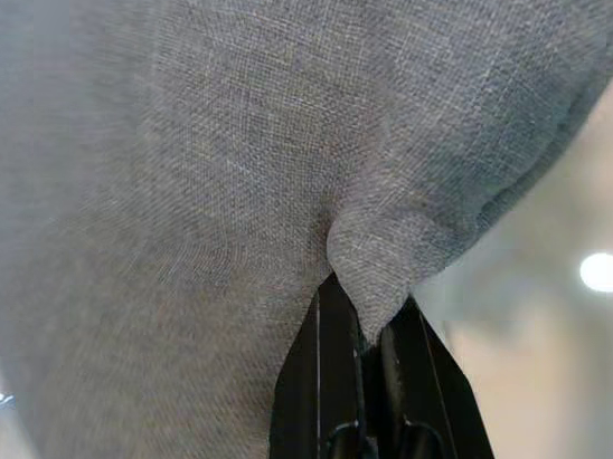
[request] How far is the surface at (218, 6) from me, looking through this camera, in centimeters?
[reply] 9.9 centimeters
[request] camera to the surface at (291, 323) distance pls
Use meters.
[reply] 0.101 meters
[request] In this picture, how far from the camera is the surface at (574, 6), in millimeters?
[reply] 72 millimeters
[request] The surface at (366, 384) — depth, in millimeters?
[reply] 77 millimeters
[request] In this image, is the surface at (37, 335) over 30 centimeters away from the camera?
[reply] no
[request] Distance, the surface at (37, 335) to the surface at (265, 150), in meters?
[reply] 0.095 meters
